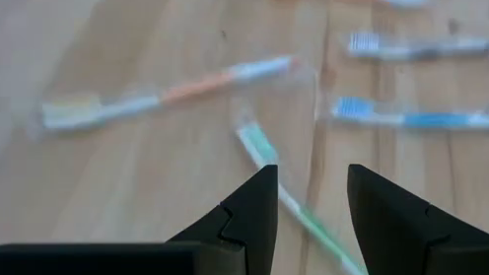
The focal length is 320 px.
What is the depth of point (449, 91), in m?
0.300
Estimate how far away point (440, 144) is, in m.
0.266
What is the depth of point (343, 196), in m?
0.222
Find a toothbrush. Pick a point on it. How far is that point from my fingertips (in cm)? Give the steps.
Where the fingertips would meet: at (311, 175), depth ~ 11.0 cm
Toothbrush: at (83, 114), depth ~ 19.2 cm
Forward = object depth - fingertip depth = 19.2 - 11.0 = 8.2 cm
Right of the fingertips ~ -13.1 cm
Down from the fingertips ~ -2.2 cm
Straight-line distance = sqrt(forward**2 + right**2 + down**2) = sqrt(8.2**2 + (-13.1)**2 + (-2.2)**2) = 15.6 cm
